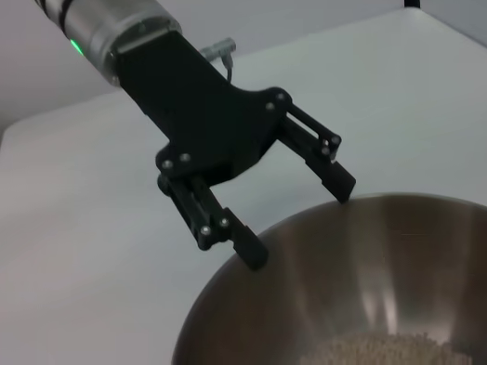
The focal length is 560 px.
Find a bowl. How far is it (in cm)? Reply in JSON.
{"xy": [451, 270], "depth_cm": 35.8}
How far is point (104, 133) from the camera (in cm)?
67.7
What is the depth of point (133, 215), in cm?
53.6
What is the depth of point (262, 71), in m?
0.750
